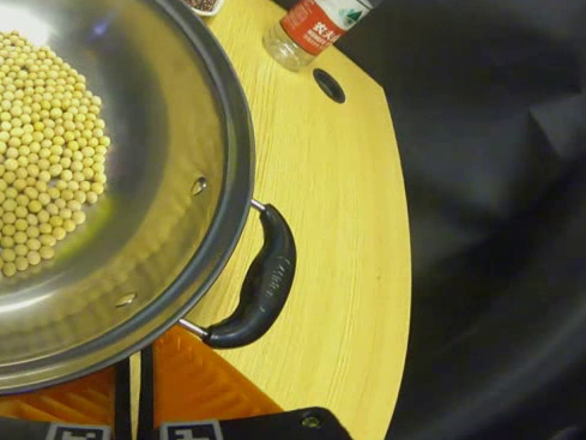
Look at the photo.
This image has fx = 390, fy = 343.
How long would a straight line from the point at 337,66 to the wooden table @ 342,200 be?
Approx. 26.2 centimetres.
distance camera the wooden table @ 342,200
Approx. 35.8 centimetres.
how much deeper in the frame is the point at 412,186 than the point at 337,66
Approx. 23.2 centimetres.
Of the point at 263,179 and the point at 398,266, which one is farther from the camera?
The point at 398,266.
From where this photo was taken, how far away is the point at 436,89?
Approx. 59.1 centimetres.
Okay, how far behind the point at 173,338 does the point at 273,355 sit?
Approx. 11.2 centimetres.
